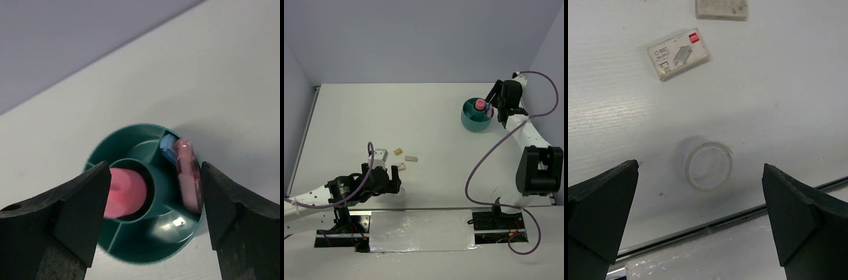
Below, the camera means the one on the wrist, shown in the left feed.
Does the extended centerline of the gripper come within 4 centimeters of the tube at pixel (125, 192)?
no
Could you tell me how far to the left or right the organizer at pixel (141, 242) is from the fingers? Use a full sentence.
The horizontal offset in the image from the tool tip to the organizer at pixel (141, 242) is 0.9 inches to the left.
